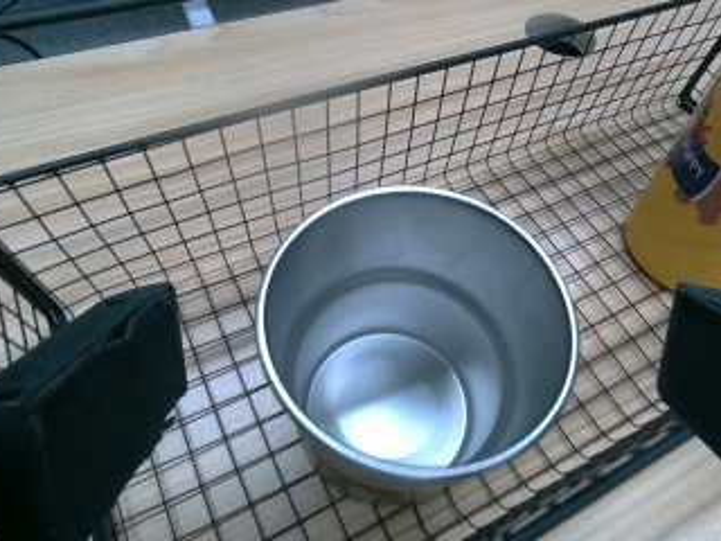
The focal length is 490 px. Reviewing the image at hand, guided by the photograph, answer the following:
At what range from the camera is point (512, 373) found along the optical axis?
155mm

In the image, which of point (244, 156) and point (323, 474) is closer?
point (323, 474)

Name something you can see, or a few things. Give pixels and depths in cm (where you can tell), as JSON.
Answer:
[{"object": "black wire basket", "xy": [64, 213]}, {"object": "silver metal cup", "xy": [417, 339], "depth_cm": 20.3}]

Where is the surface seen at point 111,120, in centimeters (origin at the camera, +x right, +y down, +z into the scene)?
(-13.4, -8.1, 26.5)

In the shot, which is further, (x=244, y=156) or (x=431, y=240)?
(x=244, y=156)

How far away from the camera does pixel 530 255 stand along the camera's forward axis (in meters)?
0.13

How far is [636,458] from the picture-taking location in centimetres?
10.8

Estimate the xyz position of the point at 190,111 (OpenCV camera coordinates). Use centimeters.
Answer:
(-9.4, -8.8, 27.2)

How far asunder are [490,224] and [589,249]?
0.400 feet

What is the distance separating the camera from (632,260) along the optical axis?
0.23 m

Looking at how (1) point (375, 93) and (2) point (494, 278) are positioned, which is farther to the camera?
(1) point (375, 93)

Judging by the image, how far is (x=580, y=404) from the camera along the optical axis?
19.4 cm

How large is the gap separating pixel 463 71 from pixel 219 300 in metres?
0.21

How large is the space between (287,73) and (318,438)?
0.811 ft

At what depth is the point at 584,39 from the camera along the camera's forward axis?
1.080 ft

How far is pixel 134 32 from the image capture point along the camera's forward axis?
1.33m

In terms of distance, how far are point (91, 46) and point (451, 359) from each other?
1.46 meters

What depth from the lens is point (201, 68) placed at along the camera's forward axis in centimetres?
29.1
